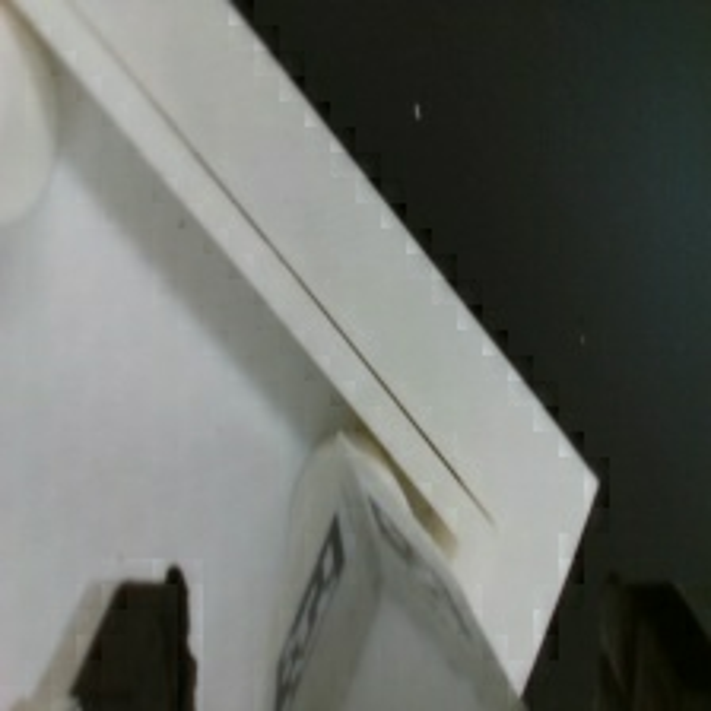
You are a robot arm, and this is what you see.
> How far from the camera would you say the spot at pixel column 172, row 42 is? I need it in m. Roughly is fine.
Close to 0.11 m.
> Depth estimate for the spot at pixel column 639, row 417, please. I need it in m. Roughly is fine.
Roughly 0.16 m from the viewpoint.
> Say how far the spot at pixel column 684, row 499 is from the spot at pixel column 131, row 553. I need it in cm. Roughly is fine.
roughly 17 cm
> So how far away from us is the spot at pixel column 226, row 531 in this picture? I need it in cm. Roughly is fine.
14 cm from the camera.
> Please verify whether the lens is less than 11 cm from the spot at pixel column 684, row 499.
No.
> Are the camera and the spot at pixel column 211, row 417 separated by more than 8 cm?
Yes.
